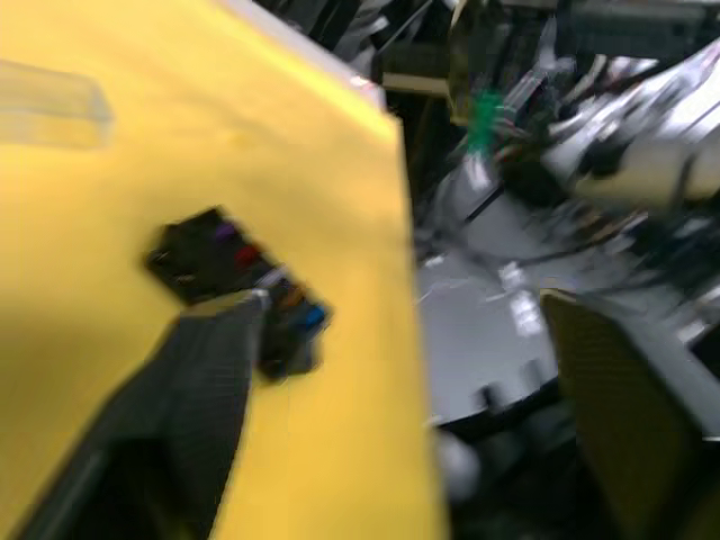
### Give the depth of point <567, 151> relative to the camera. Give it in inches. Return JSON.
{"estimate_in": 14.6}

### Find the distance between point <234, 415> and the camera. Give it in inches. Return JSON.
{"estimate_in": 3.1}

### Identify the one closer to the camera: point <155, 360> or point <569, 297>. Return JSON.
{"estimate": "point <155, 360>"}

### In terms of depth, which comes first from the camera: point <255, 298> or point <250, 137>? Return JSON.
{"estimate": "point <255, 298>"}

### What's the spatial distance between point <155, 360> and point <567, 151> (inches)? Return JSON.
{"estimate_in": 15.1}

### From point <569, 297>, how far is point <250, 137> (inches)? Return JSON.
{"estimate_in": 12.4}

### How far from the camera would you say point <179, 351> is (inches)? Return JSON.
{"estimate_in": 2.6}

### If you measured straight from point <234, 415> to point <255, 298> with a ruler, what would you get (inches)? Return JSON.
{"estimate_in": 1.1}

